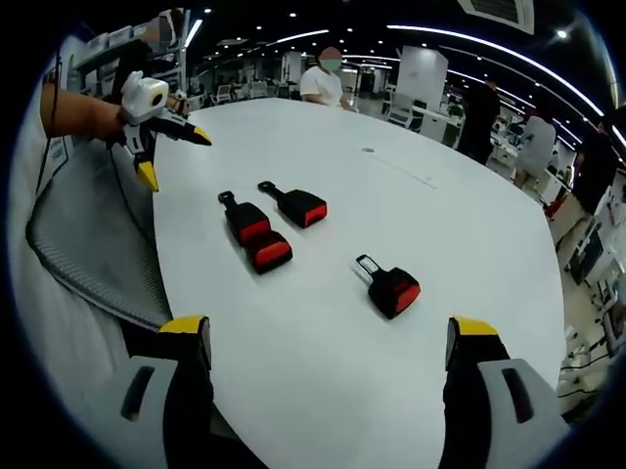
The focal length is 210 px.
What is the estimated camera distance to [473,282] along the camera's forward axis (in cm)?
26.2

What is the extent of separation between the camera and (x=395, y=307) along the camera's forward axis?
0.669ft

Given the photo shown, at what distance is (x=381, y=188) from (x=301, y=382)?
41.8 centimetres

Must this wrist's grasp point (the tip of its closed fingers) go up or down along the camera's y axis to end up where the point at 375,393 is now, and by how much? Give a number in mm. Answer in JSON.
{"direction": "down", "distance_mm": 93}

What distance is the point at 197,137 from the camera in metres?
0.307

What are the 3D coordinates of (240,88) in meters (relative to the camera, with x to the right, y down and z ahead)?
(-1.806, -3.351, 3.698)

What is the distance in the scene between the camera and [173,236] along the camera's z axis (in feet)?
0.898

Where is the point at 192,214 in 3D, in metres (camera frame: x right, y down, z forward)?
(-0.224, -0.033, 0.320)

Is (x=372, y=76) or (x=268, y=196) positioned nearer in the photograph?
(x=268, y=196)

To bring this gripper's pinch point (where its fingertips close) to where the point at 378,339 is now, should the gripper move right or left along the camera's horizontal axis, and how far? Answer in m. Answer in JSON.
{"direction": "right", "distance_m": 0.060}

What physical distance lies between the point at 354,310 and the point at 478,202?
564 mm

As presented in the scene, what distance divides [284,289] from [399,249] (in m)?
0.185

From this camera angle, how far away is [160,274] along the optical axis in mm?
222

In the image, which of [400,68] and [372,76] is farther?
[372,76]

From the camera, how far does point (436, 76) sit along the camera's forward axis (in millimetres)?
2960

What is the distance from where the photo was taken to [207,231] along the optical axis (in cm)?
29.4

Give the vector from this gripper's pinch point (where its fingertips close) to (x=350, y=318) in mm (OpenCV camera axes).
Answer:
(32, 32, 89)

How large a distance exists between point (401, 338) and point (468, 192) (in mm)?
569

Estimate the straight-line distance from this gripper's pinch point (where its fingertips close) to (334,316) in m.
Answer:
0.095

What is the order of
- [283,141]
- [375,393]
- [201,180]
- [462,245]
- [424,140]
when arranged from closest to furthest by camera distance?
[375,393], [462,245], [201,180], [283,141], [424,140]

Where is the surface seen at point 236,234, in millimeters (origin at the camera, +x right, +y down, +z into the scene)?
(-113, 1, 270)

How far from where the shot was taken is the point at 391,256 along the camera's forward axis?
29.3cm

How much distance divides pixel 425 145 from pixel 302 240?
84.4 centimetres

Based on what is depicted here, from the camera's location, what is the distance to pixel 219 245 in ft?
0.900

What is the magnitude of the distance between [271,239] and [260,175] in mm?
240

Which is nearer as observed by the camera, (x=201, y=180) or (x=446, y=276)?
(x=446, y=276)

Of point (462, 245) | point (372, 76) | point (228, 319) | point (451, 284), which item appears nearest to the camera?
point (228, 319)
